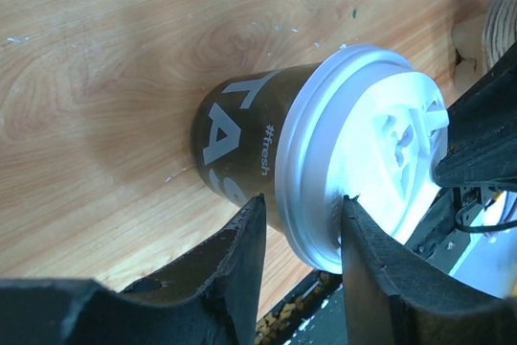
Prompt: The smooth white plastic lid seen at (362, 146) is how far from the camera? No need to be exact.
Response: Maybe 14 centimeters.

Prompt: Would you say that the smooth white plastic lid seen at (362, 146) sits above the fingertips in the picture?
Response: Yes.

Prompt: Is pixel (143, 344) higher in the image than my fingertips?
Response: No.

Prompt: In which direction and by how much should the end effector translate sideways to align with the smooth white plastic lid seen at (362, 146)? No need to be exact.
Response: About 2 centimeters to the right, I think.

